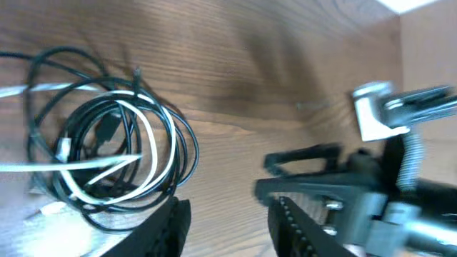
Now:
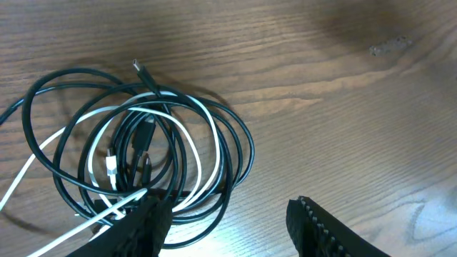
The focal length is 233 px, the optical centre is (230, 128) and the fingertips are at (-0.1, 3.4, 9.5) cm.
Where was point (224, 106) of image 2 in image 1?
[181, 119]
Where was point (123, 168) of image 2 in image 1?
[79, 146]
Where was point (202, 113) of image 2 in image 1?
[166, 121]
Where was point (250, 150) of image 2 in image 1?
[194, 160]
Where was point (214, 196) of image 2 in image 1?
[154, 194]
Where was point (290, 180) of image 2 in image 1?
[216, 192]
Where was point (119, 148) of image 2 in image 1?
[80, 132]
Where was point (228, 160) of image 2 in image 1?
[177, 164]
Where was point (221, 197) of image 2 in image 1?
[161, 195]
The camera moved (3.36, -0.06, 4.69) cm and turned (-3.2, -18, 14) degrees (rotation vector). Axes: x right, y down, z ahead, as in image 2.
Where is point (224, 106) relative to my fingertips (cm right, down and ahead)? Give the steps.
Same point in image 1: (181, 119)
Lens distortion: small
Corrected for the turn = (181, 119) rotated by (3.2, 18, -14) degrees = (252, 109)
Shift in x = 252 - 224 = 28 px
Pixels from centre = 252 - 230 = 22 px
Depth = (focal length * move right - pixels from centre * move ahead) / shift = (233 * 3.36 - 22 * 4.69) / 28 = (782.88 - 103.18) / 28 = 679.7 / 28 = 24.3 cm
Right of the camera = (x - centre x) * depth / focal length = (224 - 230) * 24.3 / 233 = -0.6 cm
Down from the camera = (y - centre y) * depth / focal length = (106 - 128) * 24.3 / 233 = -2.3 cm
Offset = (right, down, depth) - fingertips = (-0.6, -2.3, 24.3) - (-0.1, 3.4, 9.5) = (-0.5, -5.7, 14.8) cm
Would the fingertips close on that exact spot? no
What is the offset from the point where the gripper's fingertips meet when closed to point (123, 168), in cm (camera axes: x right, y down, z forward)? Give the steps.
Same point in image 1: (79, 146)
Lens distortion: small
Corrected for the turn = (79, 146) rotated by (3.2, 18, -14) degrees = (174, 154)
Shift in x = 174 - 123 = 51 px
Pixels from centre = 174 - 230 = -56 px
Depth = (focal length * move right - pixels from centre * move ahead) / shift = (233 * 3.36 - (-56) * 4.69) / 51 = (782.88 - (-262.64)) / 51 = 1045.52 / 51 = 20.5 cm
Right of the camera = (x - centre x) * depth / focal length = (123 - 230) * 20.5 / 233 = -9.4 cm
Down from the camera = (y - centre y) * depth / focal length = (168 - 128) * 20.5 / 233 = 3.5 cm
Offset = (right, down, depth) - fingertips = (-9.4, 3.5, 20.5) - (-0.1, 3.4, 9.5) = (-9.3, 0.1, 11.0) cm
Would the fingertips close on that exact spot? no
